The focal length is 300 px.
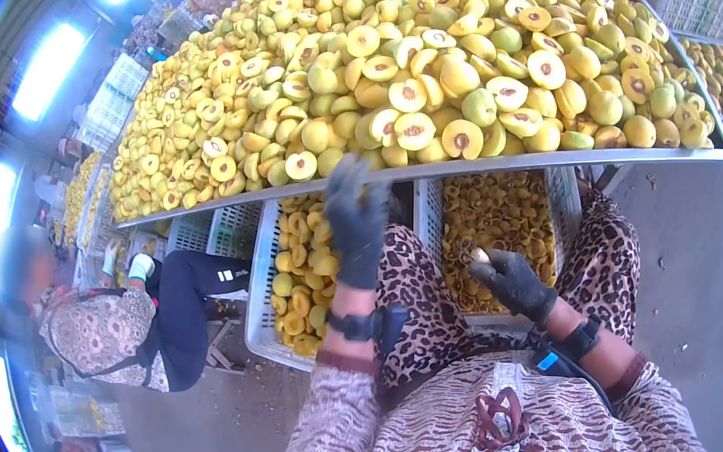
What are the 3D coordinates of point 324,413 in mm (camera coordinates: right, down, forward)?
(-51, 223, 302)

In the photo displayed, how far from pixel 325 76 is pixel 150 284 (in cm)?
83.6

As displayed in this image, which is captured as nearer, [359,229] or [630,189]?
[359,229]

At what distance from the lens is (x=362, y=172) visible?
0.38 m

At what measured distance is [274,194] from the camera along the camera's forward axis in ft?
2.01

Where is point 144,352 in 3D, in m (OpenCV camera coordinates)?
(-0.660, 0.366, 0.641)

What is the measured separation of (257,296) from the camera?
30.83 inches

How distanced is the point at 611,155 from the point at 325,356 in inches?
20.23

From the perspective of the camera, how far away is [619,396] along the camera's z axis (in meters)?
0.20

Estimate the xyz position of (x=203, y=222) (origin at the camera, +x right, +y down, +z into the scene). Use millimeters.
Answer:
(-713, -16, 1193)

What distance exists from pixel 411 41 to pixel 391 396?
586mm

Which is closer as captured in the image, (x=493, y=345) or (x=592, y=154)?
(x=592, y=154)

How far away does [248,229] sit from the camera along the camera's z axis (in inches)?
45.26

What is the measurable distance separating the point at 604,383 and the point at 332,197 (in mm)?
413

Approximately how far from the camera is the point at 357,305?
1.179 ft

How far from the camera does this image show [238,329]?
1103 mm

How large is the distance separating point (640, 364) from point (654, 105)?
419mm

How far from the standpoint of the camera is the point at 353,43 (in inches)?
19.43

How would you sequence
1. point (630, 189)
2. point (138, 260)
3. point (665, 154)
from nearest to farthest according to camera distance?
point (665, 154) < point (630, 189) < point (138, 260)

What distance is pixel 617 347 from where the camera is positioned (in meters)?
0.24

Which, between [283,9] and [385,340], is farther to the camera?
[283,9]

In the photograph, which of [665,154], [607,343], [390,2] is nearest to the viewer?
[607,343]

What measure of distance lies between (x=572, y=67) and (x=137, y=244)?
185.1cm
